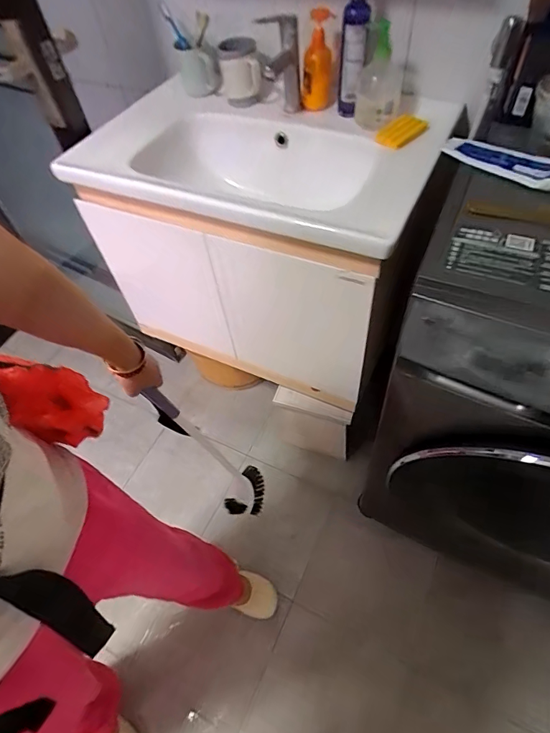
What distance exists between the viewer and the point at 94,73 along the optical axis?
1261mm

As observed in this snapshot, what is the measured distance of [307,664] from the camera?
1.02 m

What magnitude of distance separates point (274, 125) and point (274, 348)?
49.9 centimetres

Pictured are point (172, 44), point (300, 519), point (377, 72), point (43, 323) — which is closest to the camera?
point (43, 323)

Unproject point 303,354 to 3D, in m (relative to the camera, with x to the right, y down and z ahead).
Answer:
(0.067, -0.027, 0.972)

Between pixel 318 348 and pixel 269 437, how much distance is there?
520 millimetres

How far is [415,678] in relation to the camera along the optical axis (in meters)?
0.98

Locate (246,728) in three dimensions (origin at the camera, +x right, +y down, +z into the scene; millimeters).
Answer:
(-66, 829, 957)

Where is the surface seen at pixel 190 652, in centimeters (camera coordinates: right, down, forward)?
(-21.4, 72.1, 105.5)

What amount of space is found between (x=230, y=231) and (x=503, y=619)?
109.6 centimetres

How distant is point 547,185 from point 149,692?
4.344ft

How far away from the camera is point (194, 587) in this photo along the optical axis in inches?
34.70

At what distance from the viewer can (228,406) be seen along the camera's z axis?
142.5 cm

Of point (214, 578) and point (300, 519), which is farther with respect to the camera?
point (300, 519)

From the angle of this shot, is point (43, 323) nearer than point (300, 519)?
Yes

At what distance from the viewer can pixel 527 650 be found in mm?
984

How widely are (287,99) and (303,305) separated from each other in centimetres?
52.0

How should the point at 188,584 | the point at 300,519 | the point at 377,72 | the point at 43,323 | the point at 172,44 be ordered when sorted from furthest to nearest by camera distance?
the point at 300,519, the point at 172,44, the point at 188,584, the point at 377,72, the point at 43,323

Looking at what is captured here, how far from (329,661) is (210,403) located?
31.88 inches

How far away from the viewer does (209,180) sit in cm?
106.0

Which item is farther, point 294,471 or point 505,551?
point 294,471

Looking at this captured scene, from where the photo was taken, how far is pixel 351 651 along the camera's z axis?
3.366 ft

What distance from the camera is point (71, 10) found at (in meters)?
1.09
